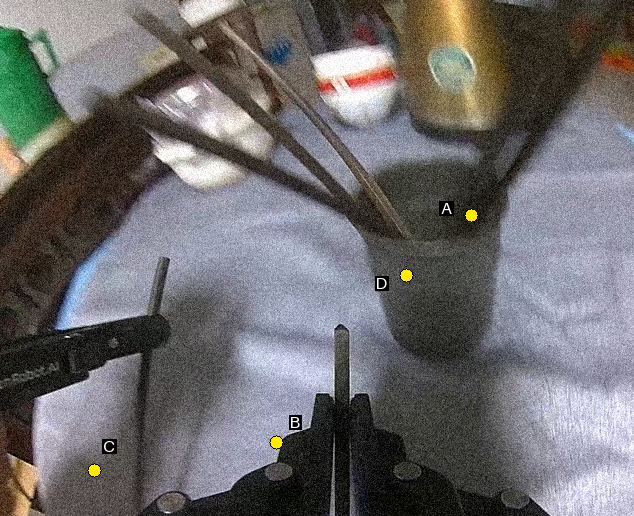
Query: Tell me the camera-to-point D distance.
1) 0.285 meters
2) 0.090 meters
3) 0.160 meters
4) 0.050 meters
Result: 3)
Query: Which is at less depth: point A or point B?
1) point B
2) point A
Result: 2)
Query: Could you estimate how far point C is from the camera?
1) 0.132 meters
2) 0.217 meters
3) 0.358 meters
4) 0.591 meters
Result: 2)
